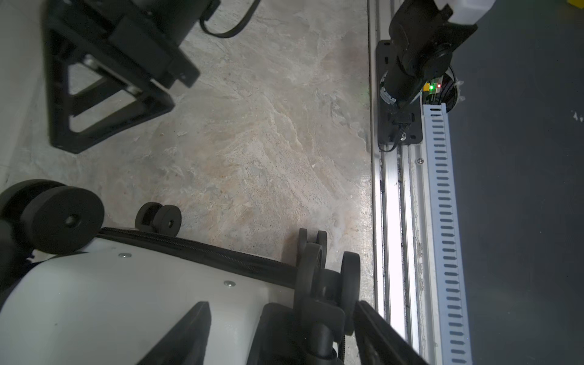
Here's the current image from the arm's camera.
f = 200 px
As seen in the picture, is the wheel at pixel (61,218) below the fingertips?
No.

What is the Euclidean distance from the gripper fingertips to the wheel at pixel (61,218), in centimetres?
About 21.7 cm.

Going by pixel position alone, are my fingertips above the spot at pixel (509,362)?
Yes.

